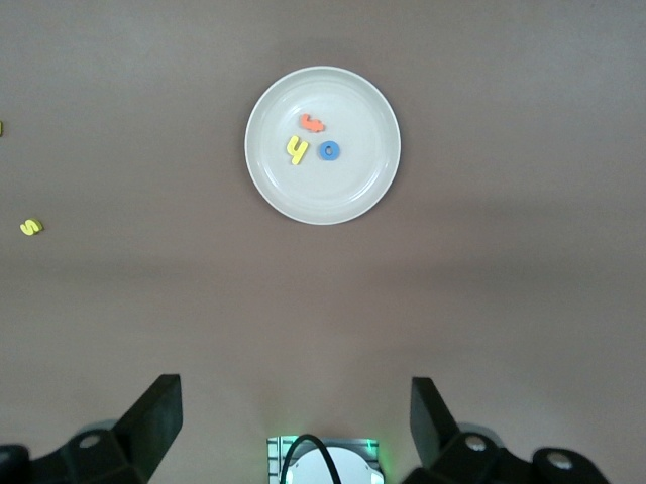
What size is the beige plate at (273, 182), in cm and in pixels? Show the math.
Actual span ~ 20.0 cm
Edges: (322, 67), (322, 225)
Span in pixels = 225 - 67 = 158 px
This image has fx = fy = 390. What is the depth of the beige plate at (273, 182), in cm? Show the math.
Distance from the camera = focal length * actual span / span in pixels = 390 * 20.0 / 158 = 49.4 cm
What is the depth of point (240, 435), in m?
0.68
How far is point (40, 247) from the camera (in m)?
0.57
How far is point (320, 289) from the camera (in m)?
0.59
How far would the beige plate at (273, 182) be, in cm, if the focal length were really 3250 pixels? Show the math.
Distance from the camera = focal length * actual span / span in pixels = 3250 * 20.0 / 158 = 411.4 cm
